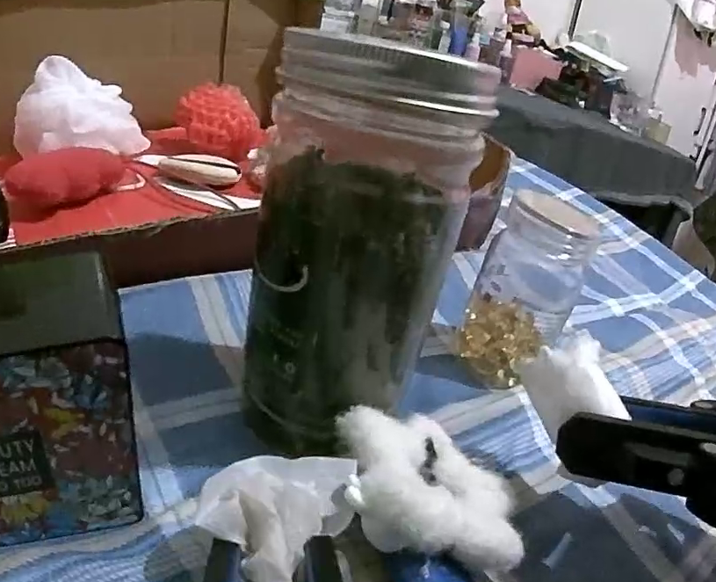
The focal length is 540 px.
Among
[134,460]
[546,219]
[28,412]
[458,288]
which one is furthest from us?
[458,288]

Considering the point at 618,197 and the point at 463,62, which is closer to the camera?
the point at 463,62

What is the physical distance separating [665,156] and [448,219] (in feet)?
5.13

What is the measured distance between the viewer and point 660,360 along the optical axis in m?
0.28

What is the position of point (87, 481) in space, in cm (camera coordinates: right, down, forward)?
(-6.7, 4.5, 11.5)

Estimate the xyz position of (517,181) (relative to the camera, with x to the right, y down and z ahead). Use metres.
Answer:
(0.164, -0.116, 0.532)

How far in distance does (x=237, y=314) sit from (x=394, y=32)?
1226mm

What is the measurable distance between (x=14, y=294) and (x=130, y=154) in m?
0.28

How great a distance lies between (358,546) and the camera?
0.436 ft

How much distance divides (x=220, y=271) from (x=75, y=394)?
13.6 cm

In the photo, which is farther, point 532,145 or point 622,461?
point 532,145

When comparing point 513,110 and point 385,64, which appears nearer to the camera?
point 385,64

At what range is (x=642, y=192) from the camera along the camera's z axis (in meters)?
1.37

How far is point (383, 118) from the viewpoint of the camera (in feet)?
0.39

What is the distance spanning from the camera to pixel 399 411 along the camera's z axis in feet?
0.64

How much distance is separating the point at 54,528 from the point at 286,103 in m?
0.13

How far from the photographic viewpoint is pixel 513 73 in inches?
56.11

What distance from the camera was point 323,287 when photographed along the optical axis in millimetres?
141

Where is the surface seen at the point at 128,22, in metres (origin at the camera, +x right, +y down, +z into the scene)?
(-0.170, -0.229, 0.373)

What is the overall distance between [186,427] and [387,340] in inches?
2.88

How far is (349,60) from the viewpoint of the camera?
0.11 m

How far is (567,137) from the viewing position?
41.30 inches

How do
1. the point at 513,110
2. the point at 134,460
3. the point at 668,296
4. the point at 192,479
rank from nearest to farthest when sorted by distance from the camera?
the point at 134,460, the point at 192,479, the point at 668,296, the point at 513,110
